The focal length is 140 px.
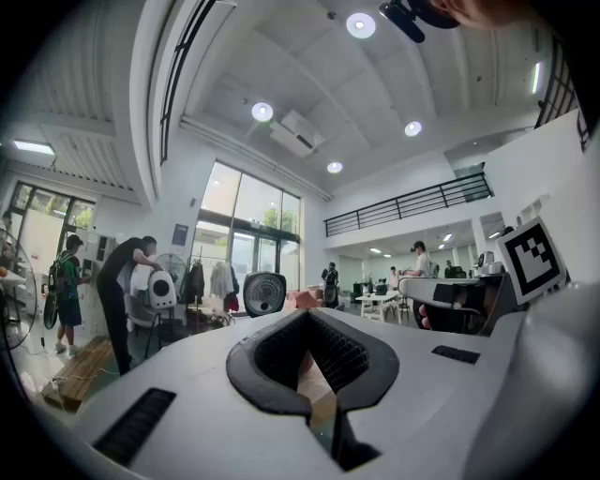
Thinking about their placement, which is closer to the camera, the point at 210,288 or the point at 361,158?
the point at 210,288

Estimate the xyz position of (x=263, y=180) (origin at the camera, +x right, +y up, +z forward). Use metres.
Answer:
(-1.452, 2.072, 4.688)

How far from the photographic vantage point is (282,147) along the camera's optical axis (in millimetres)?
4595

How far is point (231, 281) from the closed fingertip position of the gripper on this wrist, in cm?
334.6

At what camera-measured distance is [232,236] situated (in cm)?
362.6

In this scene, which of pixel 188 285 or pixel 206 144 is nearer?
pixel 188 285

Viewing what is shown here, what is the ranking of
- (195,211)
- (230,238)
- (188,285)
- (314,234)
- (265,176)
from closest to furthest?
(188,285)
(195,211)
(230,238)
(265,176)
(314,234)

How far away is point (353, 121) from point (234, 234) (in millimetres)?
5187

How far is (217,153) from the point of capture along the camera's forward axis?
11.149 feet

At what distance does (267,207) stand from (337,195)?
3208 millimetres

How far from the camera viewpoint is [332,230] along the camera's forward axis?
5.975 metres

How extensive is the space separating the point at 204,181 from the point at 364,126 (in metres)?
5.223

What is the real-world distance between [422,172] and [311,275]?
213.84 inches

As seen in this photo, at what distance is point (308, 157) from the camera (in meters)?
5.287

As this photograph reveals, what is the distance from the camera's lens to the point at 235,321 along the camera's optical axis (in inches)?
118.10

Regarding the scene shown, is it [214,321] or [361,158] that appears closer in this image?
[214,321]

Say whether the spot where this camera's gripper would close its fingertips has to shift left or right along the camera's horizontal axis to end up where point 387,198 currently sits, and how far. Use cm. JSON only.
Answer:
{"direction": "right", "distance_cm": 291.1}

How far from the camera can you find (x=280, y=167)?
4.456 metres

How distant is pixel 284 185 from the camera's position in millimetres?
5139

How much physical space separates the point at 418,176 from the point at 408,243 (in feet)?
8.047

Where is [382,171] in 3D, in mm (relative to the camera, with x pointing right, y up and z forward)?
(3029, 2666, 4844)

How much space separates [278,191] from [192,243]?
11.412 feet

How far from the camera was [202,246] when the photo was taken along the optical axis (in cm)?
295.5

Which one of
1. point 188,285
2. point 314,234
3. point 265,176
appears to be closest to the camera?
point 188,285

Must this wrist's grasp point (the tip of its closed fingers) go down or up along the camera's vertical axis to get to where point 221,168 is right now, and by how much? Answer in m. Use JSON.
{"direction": "up", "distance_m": 2.178}

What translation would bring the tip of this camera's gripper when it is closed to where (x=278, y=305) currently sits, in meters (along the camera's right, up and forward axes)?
(-0.163, -0.336, 0.677)

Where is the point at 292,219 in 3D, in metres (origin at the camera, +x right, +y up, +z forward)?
(-0.477, 0.760, 5.497)
